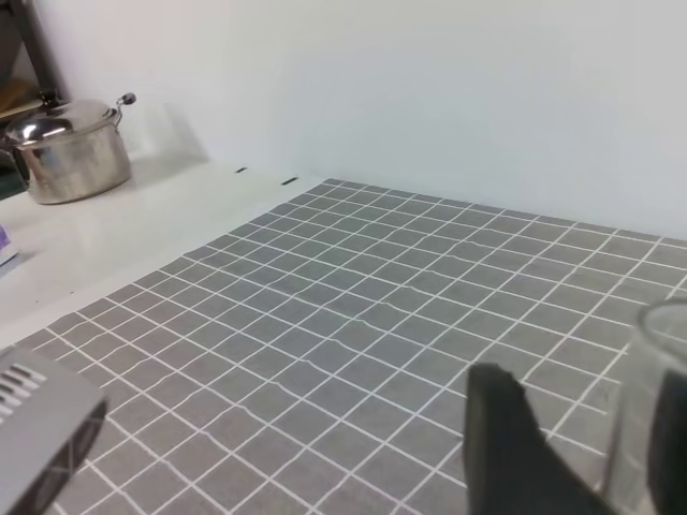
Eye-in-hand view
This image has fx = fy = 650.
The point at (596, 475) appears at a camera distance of 17.4 inches.
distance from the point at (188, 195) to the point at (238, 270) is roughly 13.7 inches
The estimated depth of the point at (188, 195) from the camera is 43.7 inches.
